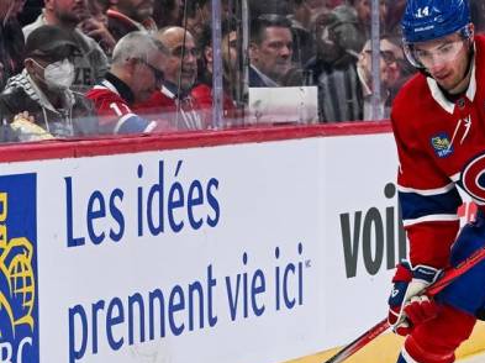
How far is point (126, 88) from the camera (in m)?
8.866
